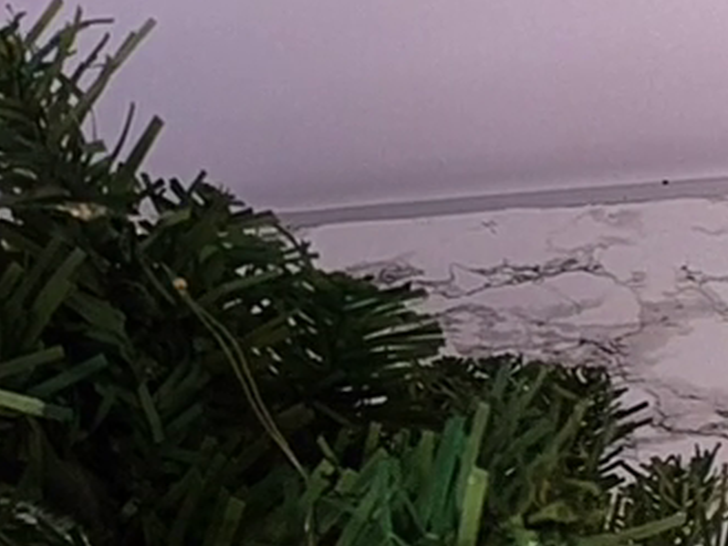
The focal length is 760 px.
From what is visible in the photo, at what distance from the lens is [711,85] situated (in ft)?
1.68

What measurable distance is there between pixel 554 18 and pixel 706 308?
9.00 inches

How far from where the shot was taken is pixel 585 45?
0.52 metres

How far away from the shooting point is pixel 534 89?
1.863ft

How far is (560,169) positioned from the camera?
0.62 metres

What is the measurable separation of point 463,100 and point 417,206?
113 mm

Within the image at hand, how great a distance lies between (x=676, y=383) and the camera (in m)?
0.45

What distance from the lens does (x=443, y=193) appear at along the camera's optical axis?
666mm

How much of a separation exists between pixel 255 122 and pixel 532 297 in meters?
0.30

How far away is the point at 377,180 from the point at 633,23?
11.03 inches

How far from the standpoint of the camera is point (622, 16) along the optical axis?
19.57 inches

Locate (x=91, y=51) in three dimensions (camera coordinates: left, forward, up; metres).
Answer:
(0.259, 0.677, 0.212)

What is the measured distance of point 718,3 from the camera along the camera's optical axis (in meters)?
0.46

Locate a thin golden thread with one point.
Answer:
[242,372]

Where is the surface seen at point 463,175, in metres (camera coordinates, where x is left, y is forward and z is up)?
(-0.087, 0.656, 0.084)
